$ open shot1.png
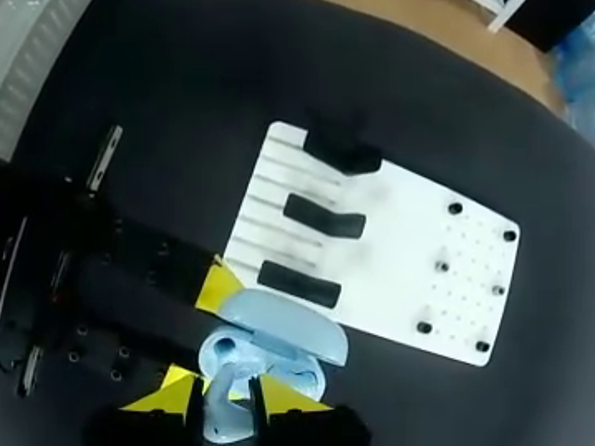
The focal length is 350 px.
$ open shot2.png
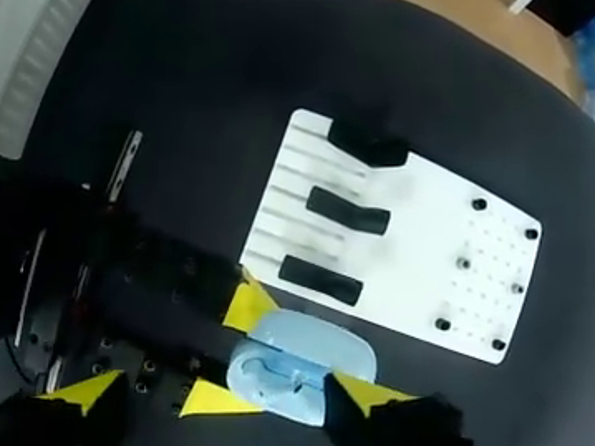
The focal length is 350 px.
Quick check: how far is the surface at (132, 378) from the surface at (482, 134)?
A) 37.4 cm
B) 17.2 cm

A)

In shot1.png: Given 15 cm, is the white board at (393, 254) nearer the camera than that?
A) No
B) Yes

A)

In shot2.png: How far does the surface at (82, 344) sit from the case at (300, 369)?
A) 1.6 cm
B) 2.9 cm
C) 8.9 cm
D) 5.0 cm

C)

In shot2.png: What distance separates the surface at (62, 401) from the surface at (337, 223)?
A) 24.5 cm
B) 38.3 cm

A)

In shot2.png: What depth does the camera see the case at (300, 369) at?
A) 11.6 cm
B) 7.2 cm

A)

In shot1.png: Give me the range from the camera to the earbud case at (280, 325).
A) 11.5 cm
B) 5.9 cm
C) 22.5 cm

A)

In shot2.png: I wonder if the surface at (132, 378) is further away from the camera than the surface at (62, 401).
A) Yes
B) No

A)

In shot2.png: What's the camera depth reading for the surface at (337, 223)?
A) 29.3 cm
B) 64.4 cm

A)

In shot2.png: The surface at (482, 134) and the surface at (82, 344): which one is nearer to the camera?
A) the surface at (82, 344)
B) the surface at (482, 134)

A)

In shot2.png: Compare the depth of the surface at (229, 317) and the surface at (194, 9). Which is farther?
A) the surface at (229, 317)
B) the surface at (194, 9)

B)

